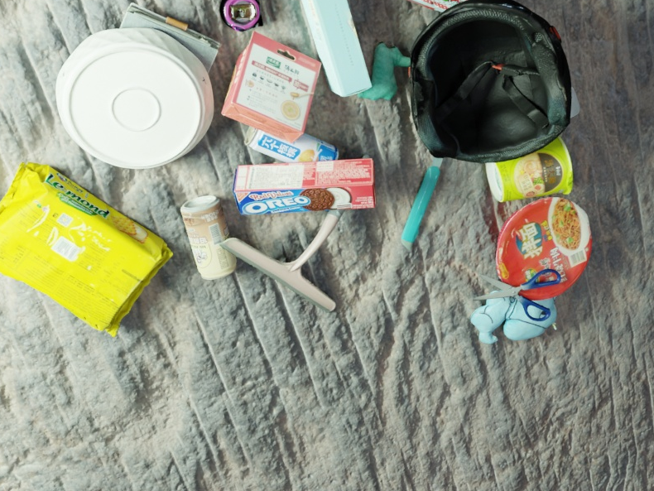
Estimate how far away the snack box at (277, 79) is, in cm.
110.5
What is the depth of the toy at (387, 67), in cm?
118.8
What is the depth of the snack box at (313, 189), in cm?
113.5
